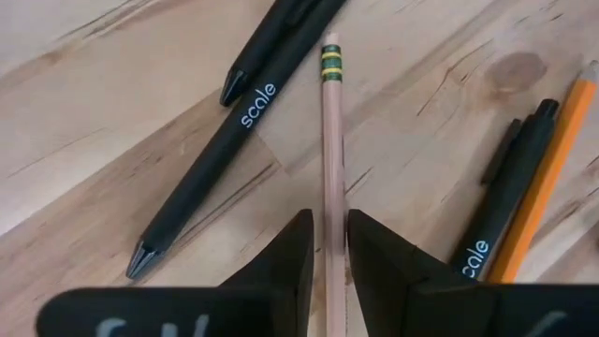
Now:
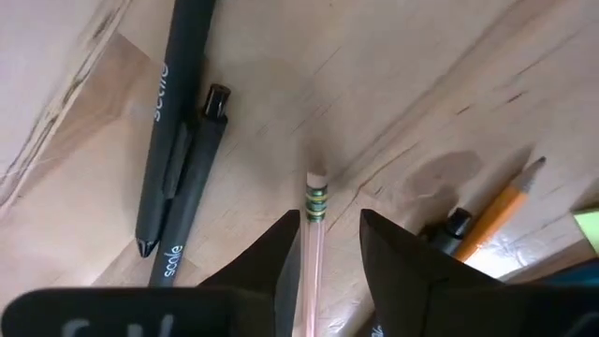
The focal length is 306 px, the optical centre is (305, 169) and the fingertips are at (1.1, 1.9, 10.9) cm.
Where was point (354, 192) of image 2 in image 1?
[442, 76]
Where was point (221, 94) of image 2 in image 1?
out of view
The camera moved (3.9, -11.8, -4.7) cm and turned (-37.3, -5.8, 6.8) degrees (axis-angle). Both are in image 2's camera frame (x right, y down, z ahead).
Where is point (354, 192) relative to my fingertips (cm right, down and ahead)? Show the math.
Match in image 1: (442, 76)
Lens distortion: small
Corrected for the turn = (442, 76) rotated by (37.3, 5.8, -6.8) degrees = (558, -322)
Shift in y = -322 - 192 = -514 px
Pixels from centre = -322 - 169 = -491 px
Depth = (focal length × move down - pixels from centre × move ahead) / shift = (306 × (-11.8) - (-491) × (-4.7)) / (-514) = (-3610.8 - 2307.7) / (-514) = -5918.5 / (-514) = 11.5 cm
Right of the camera = (x - centre x) × depth / focal length = (354 - 305) × 11.5 / 306 = 1.8 cm
Down from the camera = (y - centre y) × depth / focal length = (192 - 169) × 11.5 / 306 = 0.9 cm
From the fingertips = (right, down, depth) - fingertips = (1.8, 0.9, 11.5) - (1.1, 1.9, 10.9) = (0.7, -1.0, 0.6) cm
Between the fingers? maybe
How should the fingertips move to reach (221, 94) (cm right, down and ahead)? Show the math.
Match in image 1: out of view, so can't triangulate
Depth ≈ 9.0 cm
Right of the camera = (x - centre x) × depth / focal length = (221 - 305) × 9.0 / 306 = -2.5 cm
Down from the camera = (y - centre y) × depth / focal length = (94 - 169) × 9.0 / 306 = -2.2 cm
From the fingertips = (right, down, depth) - fingertips = (-2.5, -2.2, 9.0) - (1.1, 1.9, 10.9) = (-3.6, -4.1, -1.9) cm
Between the fingers? no
